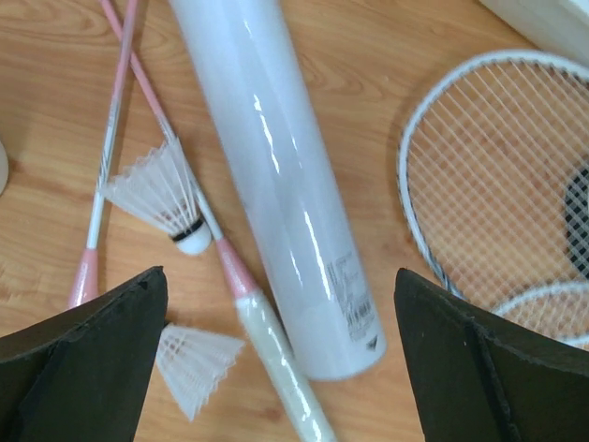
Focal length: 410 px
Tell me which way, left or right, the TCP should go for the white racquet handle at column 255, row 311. Left!
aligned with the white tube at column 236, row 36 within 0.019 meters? Nope
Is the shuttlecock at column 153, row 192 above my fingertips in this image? Yep.
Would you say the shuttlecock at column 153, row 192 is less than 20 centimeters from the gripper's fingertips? Yep
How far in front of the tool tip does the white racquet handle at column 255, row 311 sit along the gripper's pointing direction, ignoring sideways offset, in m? 0.058 meters more.
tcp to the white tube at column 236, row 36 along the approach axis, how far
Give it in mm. The white tube at column 236, row 36 is 147 millimeters ahead.
